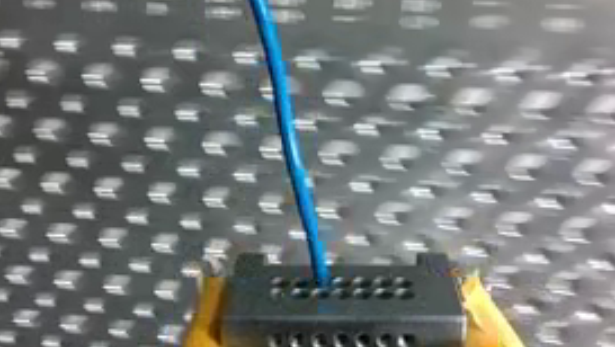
### Using depth, how far is the spot at (x=107, y=228) from the spot at (x=548, y=309)?
[1] 7.8 cm
[2] 15.9 cm
[2]

### what is distance of the spot at (x=507, y=303) to the camera
[1] 22.9 cm
[2] 32.9 cm
[1]

### What distance is the spot at (x=559, y=244) from the camera at?
[1] 59.7 cm
[2] 36.1 cm
[3] 21.8 cm
[4] 98.9 cm
[3]

### How far from the camera would you say the spot at (x=107, y=228) is?
[1] 13.9 cm
[2] 24.9 cm
[2]

### What is the true 3D distance from the spot at (x=147, y=75) to the spot at (x=68, y=16)?
[1] 3.0 cm
[2] 1.6 cm
[3] 0.8 cm
[4] 0.4 cm
[1]

### depth from camera for the spot at (x=147, y=75)
[1] 39.7 cm
[2] 22.3 cm
[3] 7.1 cm
[4] 12.6 cm
[2]

